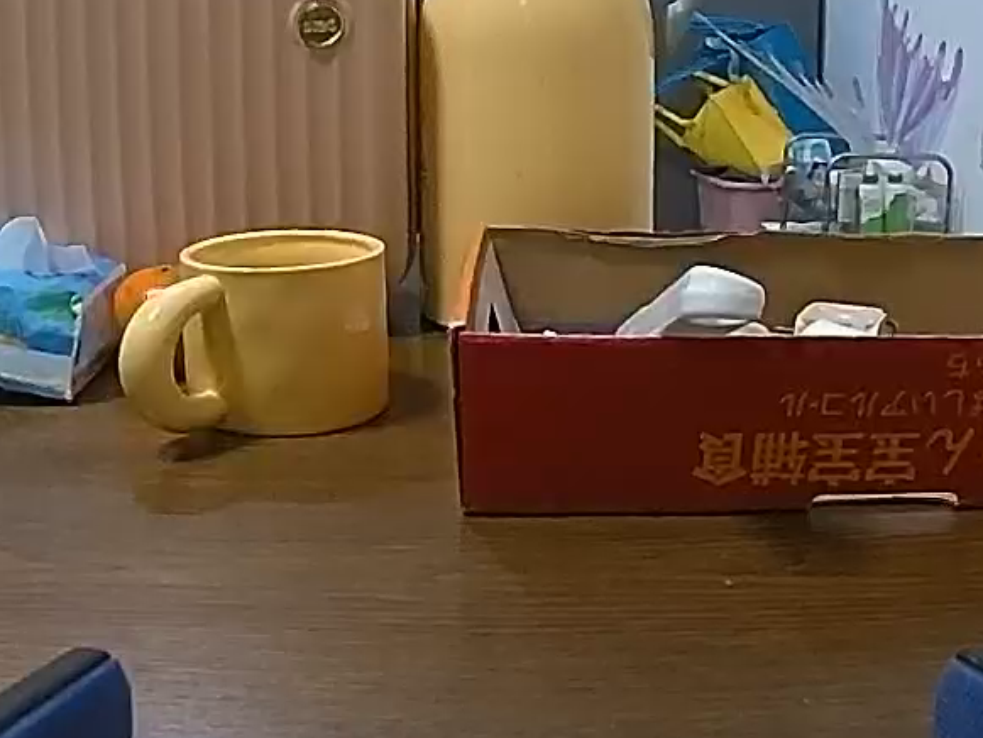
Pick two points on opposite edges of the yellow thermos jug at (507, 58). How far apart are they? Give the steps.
Real size ≈ 13.6 cm
Edges: (422, 49), (656, 75)
Size in pixels = sqrt((656 - 422)^2 + (75 - 49)^2) = 235 px
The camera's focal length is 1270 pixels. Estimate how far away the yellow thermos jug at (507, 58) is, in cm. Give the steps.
Depth = focal length * real size / size in pixels = 1270 * 13.6 / 235 = 73.5 cm
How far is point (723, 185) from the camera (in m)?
2.983
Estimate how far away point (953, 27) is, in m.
2.238
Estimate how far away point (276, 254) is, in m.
0.607
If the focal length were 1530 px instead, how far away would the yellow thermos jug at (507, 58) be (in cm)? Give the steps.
Depth = focal length * real size / size in pixels = 1530 * 13.6 / 235 = 88.5 cm
